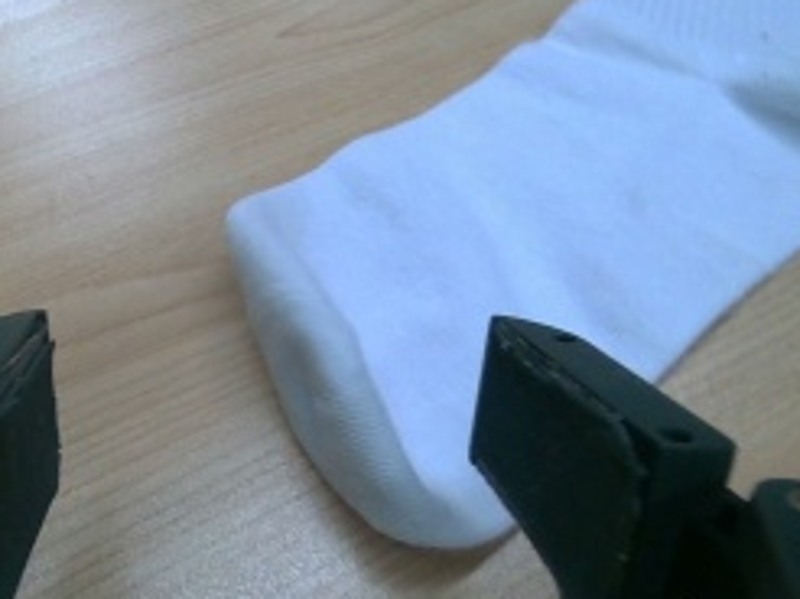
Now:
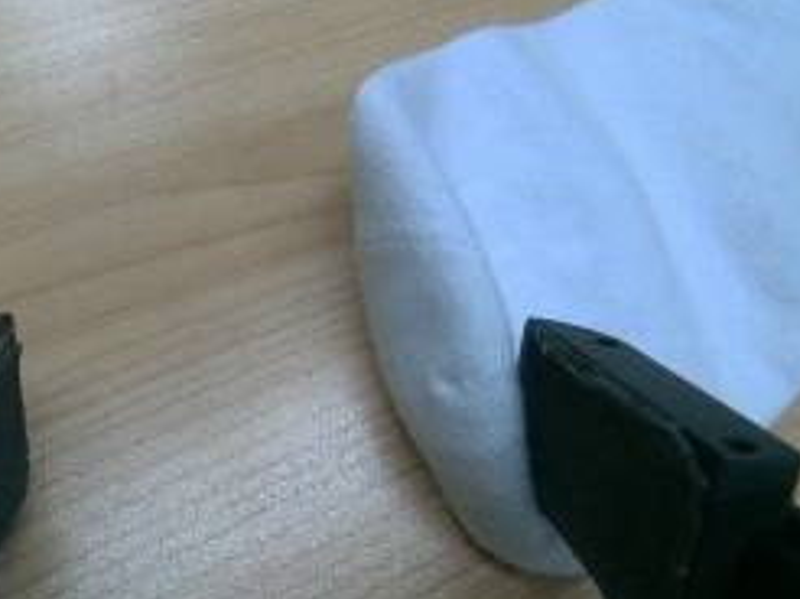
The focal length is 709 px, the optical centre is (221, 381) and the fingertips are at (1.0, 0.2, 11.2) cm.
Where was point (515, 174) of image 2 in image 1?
[383, 253]
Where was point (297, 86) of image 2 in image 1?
[206, 188]
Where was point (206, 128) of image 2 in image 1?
[128, 229]
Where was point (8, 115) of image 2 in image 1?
out of view
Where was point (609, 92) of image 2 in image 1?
[466, 171]
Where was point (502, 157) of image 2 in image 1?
[372, 242]
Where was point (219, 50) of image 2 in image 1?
[140, 163]
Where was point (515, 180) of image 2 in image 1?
[384, 258]
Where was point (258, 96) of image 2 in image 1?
[172, 199]
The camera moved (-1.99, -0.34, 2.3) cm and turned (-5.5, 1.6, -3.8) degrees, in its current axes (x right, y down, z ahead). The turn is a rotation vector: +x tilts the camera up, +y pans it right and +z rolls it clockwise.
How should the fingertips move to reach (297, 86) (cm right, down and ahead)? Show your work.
In image 1: (206, 188)
Lens distortion: small
Without the rotation = (206, 188) rotated by (5.5, -1.6, 3.8) degrees = (201, 111)
Disparity in x = 201 - 297 = -96 px
Pixels from centre = 201 - 221 = -20 px
Depth = (focal length * move right - pixels from centre * move ahead) / disparity = (709 * (-1.99) - (-20) * 2.3) / (-96) = (-1410.91 - (-46)) / (-96) = -1364.91 / (-96) = 14.2 cm
Right of the camera = (x - centre x) * depth / focal length = (297 - 221) * 14.2 / 709 = 1.5 cm
Down from the camera = (y - centre y) * depth / focal length = (86 - 381) * 14.2 / 709 = -5.9 cm
From the fingertips = (right, down, depth) - fingertips = (1.5, -5.9, 14.2) - (1.0, 0.2, 11.2) = (0.5, -6.1, 3.0) cm
If I closed now, would that point be between the fingertips? no
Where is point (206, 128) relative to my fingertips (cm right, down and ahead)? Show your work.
In image 1: (128, 229)
Lens distortion: small
Without the rotation = (128, 229) rotated by (5.5, -1.6, 3.8) degrees = (118, 149)
Disparity in x = 118 - 206 = -88 px
Pixels from centre = 118 - 221 = -103 px
Depth = (focal length * move right - pixels from centre * move ahead) / disparity = (709 * (-1.99) - (-103) * 2.3) / (-88) = (-1410.91 - (-236.9)) / (-88) = -1174.01 / (-88) = 13.3 cm
Right of the camera = (x - centre x) * depth / focal length = (206 - 221) * 13.3 / 709 = -0.3 cm
Down from the camera = (y - centre y) * depth / focal length = (128 - 381) * 13.3 / 709 = -4.7 cm
From the fingertips = (right, down, depth) - fingertips = (-0.3, -4.7, 13.3) - (1.0, 0.2, 11.2) = (-1.3, -4.9, 2.1) cm
If I closed now, would that point be between the fingertips? no
